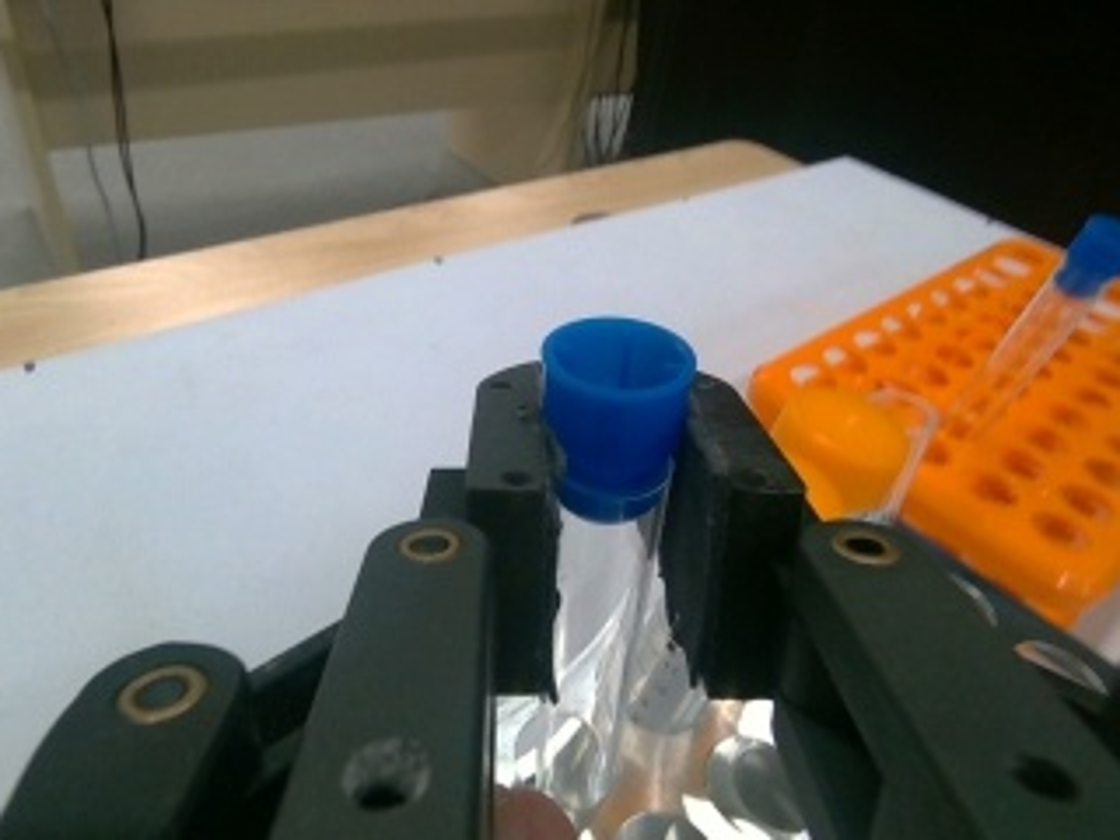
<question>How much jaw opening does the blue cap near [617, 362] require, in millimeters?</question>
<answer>about 17mm</answer>
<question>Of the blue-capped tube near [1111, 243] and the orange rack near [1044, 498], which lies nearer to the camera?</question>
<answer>the blue-capped tube</answer>
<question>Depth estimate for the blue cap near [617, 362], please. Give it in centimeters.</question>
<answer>about 11.4cm</answer>
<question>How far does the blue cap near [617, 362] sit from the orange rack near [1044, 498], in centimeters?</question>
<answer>about 20.1cm</answer>
